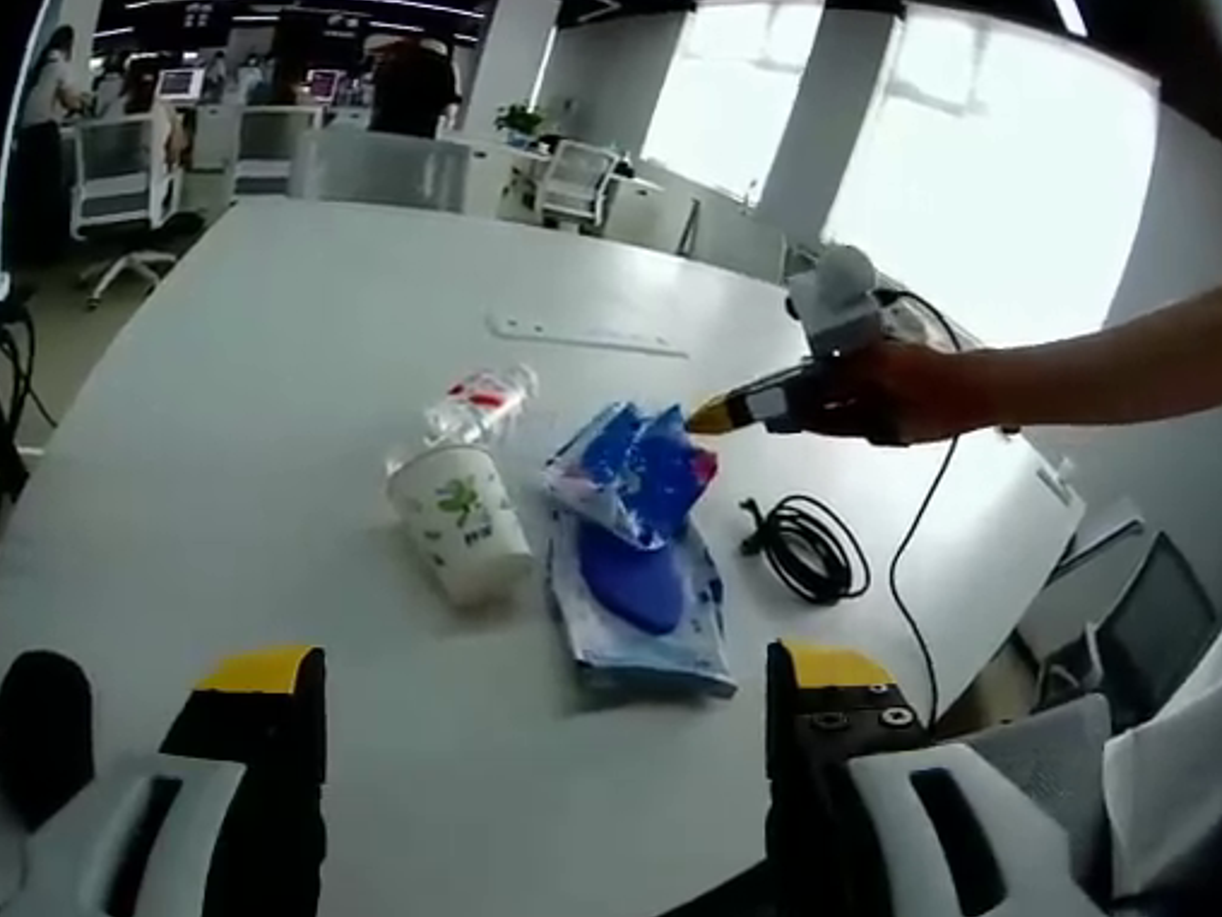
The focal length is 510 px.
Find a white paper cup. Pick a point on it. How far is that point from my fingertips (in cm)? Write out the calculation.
Where the fingertips would meet: pixel (536, 627), depth ≈ 12.4 cm
White paper cup: pixel (448, 494), depth ≈ 28.4 cm
Ahead = object depth - fingertip depth = 28.4 - 12.4 = 16.0 cm
Right of the fingertips ≈ -5.3 cm
Down from the fingertips ≈ -1.4 cm
Total distance = √(ahead² + right² + down²) = √(16.0² + (-5.3)² + (-1.4)²) = 16.9 cm
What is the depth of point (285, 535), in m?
0.287
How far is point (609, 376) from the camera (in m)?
0.585
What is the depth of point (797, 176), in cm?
268.5
